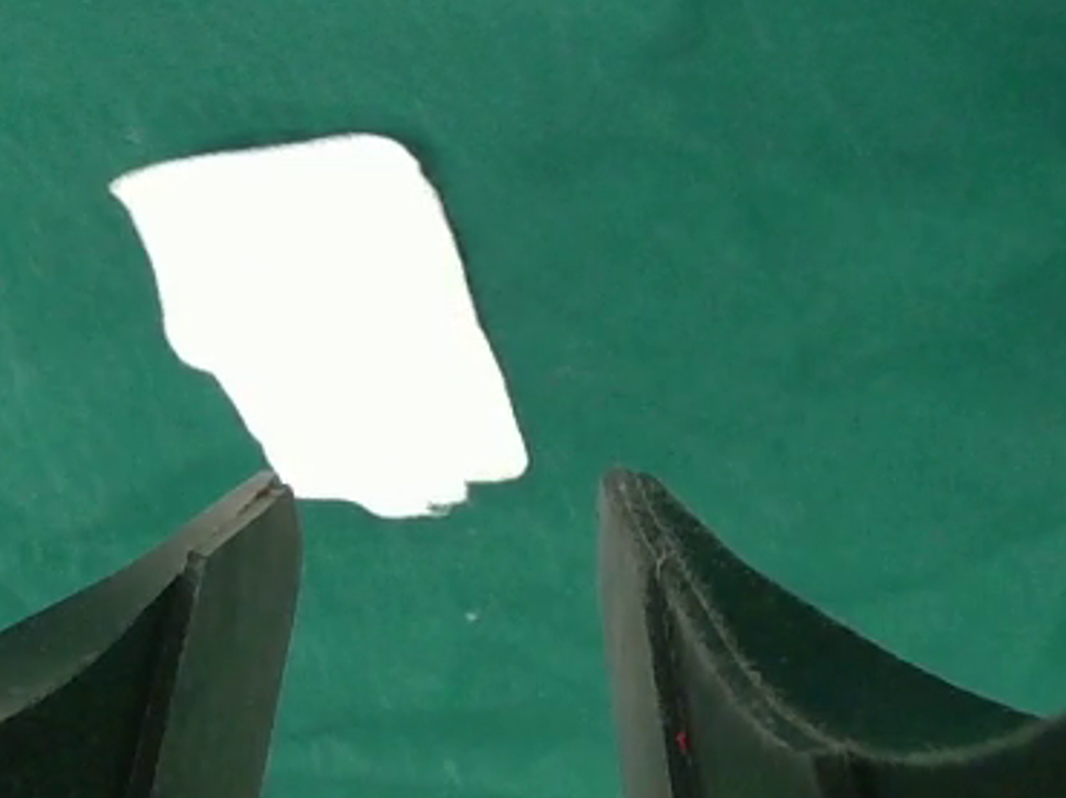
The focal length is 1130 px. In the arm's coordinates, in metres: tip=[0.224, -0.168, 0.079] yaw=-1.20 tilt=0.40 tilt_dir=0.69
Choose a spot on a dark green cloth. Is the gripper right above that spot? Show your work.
Dark green cloth: at (897, 79)
Going straight down, the gripper lands at: (502, 295)
Gap right in the picture ≈ 0.062 m
Gap up in the picture ≈ 0.041 m
Picture right, in the arm's axes = (cos(yaw), sin(yaw)) = (cos(-1.20), sin(-1.20)) = (0.362, -0.932)
Picture up, in the arm's axes = (-sin(yaw), cos(yaw)) = (0.932, 0.362)
Move = gap right * picture right + gap up * picture up = 0.062 * (0.362, -0.932) + 0.041 * (0.932, 0.362) = (0.061, -0.043) m
New position = tip + move = (0.224, -0.168) + (0.061, -0.043) = (0.285, -0.211) m
Distance to move = sqrt(0.061^2 + (-0.043)^2) = 0.075 m
Lined up (within 0.02 m)? 0.075 >= 0.02, so no
